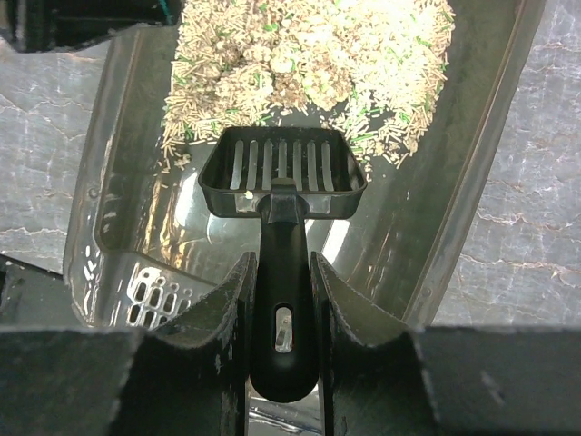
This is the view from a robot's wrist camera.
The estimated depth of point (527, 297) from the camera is 32.2 cm.
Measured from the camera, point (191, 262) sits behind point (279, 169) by 4.1 cm.
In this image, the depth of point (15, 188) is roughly 30.0 cm.
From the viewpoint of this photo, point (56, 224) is 30.3 cm away.
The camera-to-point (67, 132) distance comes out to 29.6 cm.
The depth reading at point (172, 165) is 29.8 cm.
